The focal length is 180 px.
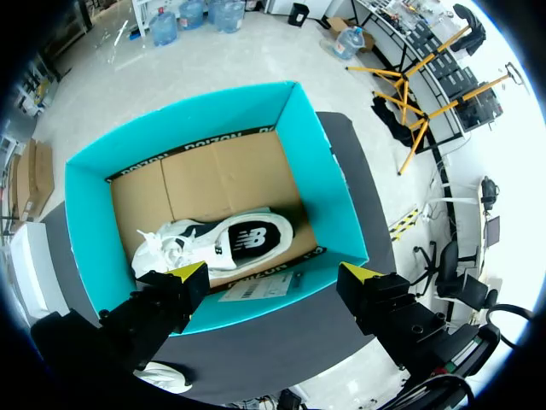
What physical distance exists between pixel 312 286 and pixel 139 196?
351mm

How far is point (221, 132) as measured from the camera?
313 mm

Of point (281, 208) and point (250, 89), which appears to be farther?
point (281, 208)

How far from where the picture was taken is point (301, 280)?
0.239 meters

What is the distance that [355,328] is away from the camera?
37.3cm

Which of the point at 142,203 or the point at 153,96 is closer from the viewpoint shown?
the point at 142,203

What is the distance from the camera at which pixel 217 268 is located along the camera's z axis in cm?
22.0

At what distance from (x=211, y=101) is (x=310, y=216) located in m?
0.270

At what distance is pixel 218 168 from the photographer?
13.29 inches

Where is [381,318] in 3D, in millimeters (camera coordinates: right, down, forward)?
(44, 48, 53)

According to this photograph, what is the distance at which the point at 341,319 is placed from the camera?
366 mm

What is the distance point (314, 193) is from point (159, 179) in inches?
11.81

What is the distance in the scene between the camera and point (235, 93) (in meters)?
0.218

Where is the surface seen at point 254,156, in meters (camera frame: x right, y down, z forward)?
(-0.040, -0.090, 0.356)

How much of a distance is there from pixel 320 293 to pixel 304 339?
0.131 m

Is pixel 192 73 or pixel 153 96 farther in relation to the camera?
pixel 192 73

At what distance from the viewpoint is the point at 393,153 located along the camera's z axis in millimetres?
1521

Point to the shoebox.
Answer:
(86, 222)
